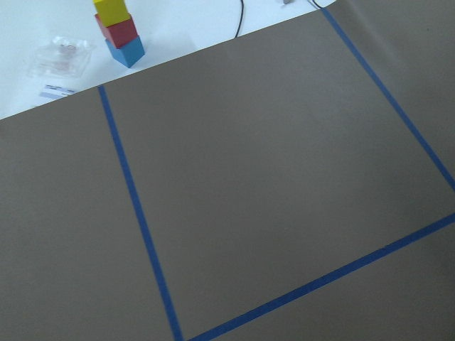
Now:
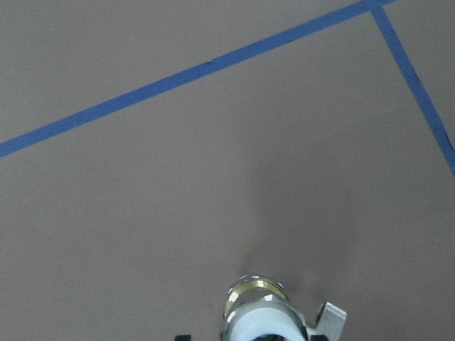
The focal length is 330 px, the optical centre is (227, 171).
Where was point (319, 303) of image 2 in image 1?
out of view
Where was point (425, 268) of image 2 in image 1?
out of view
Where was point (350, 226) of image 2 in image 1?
out of view
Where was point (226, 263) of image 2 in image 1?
out of view
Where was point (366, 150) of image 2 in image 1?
out of view
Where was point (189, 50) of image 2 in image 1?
[370, 239]
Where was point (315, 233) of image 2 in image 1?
out of view
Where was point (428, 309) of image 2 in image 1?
out of view
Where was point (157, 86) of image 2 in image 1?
[354, 262]
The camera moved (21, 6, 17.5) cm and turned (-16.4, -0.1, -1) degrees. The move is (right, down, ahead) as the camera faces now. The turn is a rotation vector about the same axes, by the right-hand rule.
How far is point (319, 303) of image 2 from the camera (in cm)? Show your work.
In image 1: out of view, so can't triangulate
Depth: about 23.0 cm
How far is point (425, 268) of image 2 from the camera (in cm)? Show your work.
In image 1: out of view, so can't triangulate
Depth: about 23.2 cm
